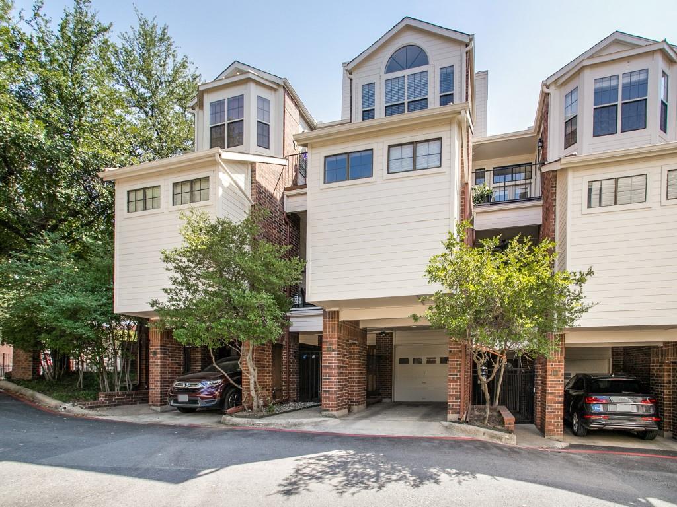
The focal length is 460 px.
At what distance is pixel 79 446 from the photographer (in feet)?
27.6

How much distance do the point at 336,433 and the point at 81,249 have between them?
1275 cm

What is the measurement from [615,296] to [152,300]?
1108 cm

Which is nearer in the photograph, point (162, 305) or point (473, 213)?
point (162, 305)

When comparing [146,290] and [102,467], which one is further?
[146,290]

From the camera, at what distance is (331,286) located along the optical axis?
458 inches

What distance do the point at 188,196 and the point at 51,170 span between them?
26.3 feet

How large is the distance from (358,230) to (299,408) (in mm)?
5636

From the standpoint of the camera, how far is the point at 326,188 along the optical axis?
473 inches

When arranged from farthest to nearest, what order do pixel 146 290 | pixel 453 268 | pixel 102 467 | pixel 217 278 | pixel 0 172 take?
pixel 0 172
pixel 146 290
pixel 217 278
pixel 453 268
pixel 102 467

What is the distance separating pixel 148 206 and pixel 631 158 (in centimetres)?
1255

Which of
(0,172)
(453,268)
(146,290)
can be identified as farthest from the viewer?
(0,172)

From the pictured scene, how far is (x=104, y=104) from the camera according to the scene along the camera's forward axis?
18.6 metres

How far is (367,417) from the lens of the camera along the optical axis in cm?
1231

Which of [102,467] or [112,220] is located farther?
[112,220]

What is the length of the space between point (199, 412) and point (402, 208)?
8.27 m

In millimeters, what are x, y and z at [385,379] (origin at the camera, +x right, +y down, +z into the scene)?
(1784, 4779, 17469)

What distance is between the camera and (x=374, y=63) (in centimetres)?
1546

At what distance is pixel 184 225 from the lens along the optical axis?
38.5ft

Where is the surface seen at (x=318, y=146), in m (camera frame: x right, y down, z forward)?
(-0.54, -2.85, 12.36)

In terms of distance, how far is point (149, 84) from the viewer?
23156mm

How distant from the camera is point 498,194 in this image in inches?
645

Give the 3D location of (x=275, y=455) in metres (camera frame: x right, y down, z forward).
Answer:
(-1.06, 3.42, 7.80)
